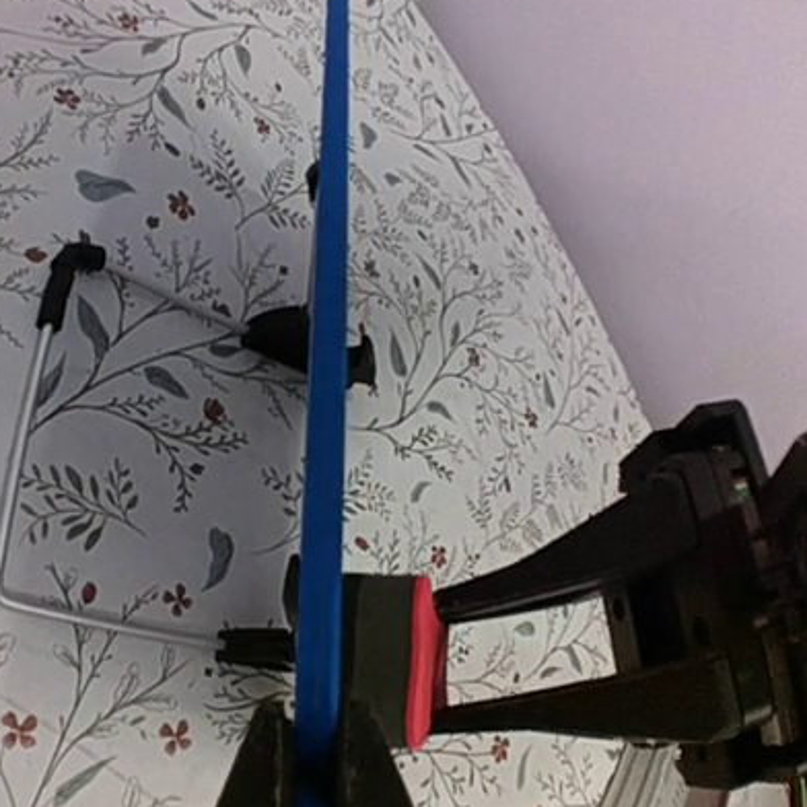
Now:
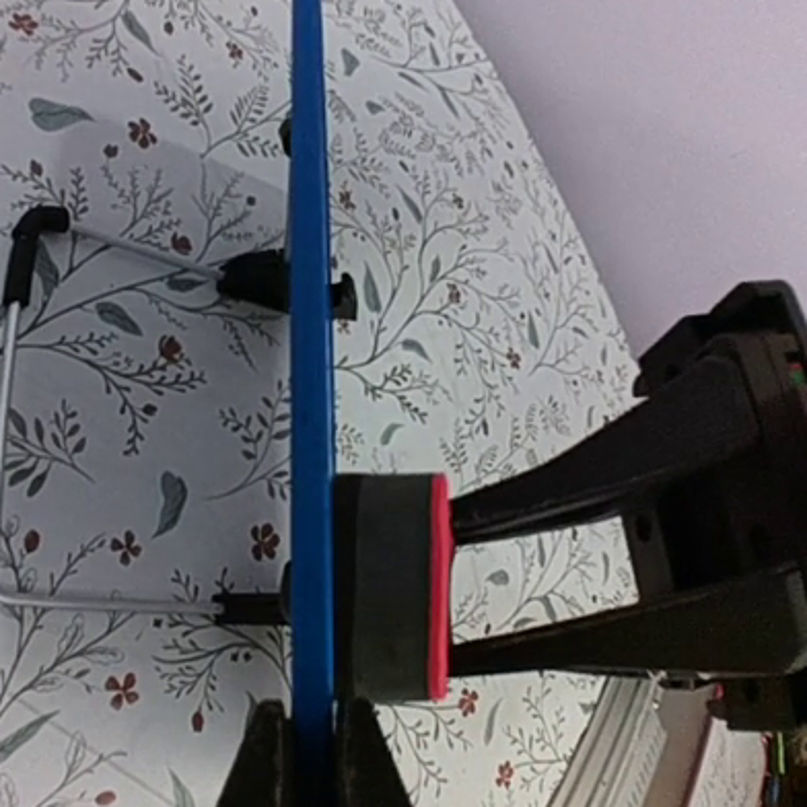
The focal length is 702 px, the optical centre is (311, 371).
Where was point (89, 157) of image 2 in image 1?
[133, 227]
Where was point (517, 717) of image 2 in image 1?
[547, 763]
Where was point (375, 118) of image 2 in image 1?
[394, 189]
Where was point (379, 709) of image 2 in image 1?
[417, 755]
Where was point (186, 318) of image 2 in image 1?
[228, 382]
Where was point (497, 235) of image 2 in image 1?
[511, 300]
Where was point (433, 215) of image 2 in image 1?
[451, 281]
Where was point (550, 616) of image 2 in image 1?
[573, 667]
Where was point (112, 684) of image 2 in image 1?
[166, 731]
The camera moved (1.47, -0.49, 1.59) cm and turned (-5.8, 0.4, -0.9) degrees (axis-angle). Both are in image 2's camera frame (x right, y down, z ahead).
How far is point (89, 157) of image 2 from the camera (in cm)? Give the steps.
Match in image 1: (133, 227)
Lens distortion: too large to triangulate
Depth ≈ 29.5 cm
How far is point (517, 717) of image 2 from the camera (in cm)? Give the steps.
Match in image 1: (547, 763)
Lens distortion: too large to triangulate
Depth ≈ 38.8 cm
